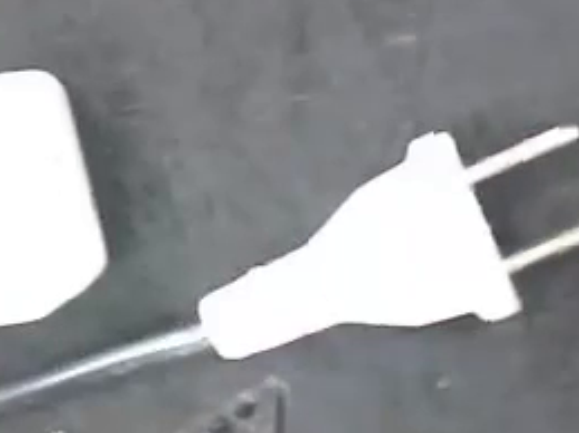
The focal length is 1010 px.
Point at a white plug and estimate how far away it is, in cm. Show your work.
Pixel: (407, 255)
Endpoints: (393, 166), (416, 325)
Span in the image = √((416 − 393)² + (325 − 166)²) = 161 px
Actual span ≈ 2.1 cm
Depth = focal length × actual span ÷ span in the image = 1010 × 2.1 ÷ 161 = 13.2 cm
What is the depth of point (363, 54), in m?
0.131
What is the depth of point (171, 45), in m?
0.133
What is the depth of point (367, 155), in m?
0.134
